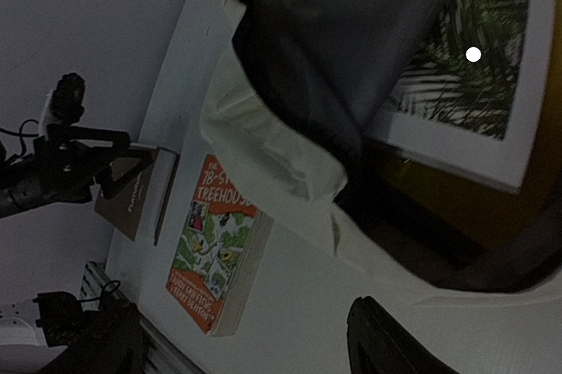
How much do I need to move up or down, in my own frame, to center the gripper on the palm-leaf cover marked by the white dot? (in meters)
up: 0.057m

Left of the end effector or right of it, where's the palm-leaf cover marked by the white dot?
right

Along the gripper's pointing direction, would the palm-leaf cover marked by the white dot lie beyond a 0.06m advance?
yes

